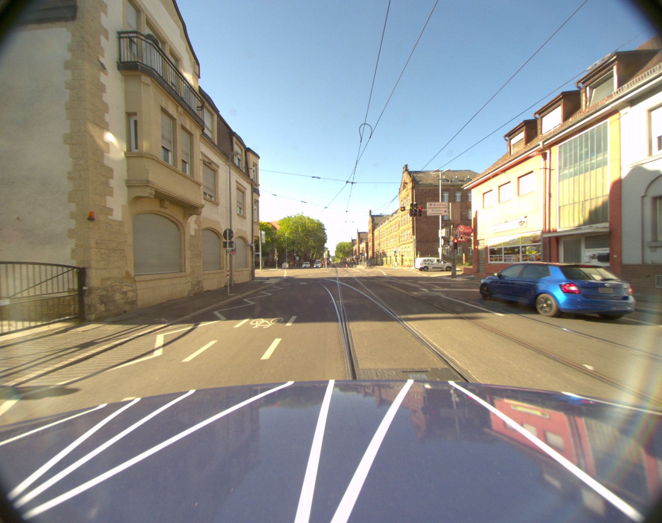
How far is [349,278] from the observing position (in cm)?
1967

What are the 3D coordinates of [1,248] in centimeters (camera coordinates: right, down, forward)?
(-904, -43, 636)

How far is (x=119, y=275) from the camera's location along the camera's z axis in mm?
7240

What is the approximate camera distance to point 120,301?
7249 mm

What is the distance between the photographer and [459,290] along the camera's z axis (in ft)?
38.4

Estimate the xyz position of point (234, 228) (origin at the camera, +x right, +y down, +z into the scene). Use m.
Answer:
(-6.83, -2.49, 16.16)

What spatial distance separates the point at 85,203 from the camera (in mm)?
6308

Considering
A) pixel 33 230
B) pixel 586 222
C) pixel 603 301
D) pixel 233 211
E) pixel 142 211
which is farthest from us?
pixel 233 211

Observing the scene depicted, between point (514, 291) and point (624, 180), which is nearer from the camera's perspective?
point (514, 291)

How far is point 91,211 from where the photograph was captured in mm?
6430

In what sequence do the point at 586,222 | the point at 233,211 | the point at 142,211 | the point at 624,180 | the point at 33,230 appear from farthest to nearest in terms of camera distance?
the point at 233,211 > the point at 586,222 > the point at 624,180 > the point at 142,211 > the point at 33,230

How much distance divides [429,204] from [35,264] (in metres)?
20.8

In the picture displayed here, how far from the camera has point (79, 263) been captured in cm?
635

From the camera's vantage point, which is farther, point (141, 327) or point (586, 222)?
point (586, 222)

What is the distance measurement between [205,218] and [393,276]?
51.0 ft

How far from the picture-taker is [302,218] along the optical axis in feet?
242

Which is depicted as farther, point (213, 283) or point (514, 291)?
point (213, 283)

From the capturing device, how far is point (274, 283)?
17725 mm

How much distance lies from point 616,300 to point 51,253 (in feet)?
46.6

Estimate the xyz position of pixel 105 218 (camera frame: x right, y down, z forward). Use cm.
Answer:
(-664, -134, 679)

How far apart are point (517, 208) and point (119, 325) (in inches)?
782

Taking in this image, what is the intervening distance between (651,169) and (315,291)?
45.6ft

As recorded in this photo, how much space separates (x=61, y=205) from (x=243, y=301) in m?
6.17
